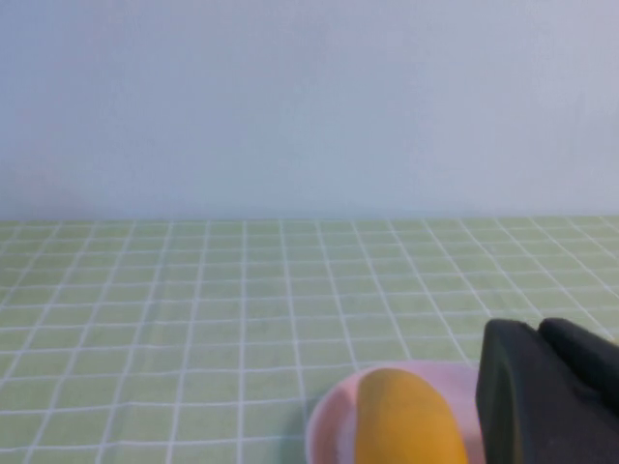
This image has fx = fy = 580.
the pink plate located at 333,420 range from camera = 43.0cm.
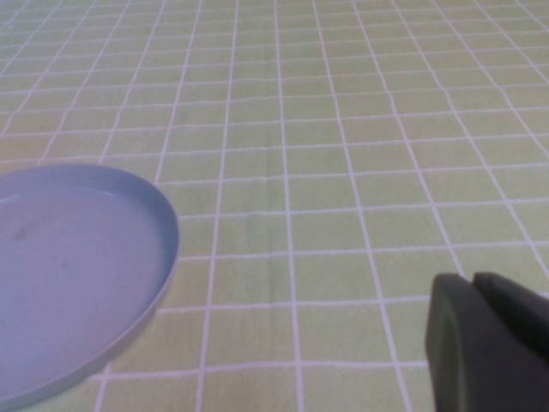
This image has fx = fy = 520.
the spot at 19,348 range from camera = 27.0cm.
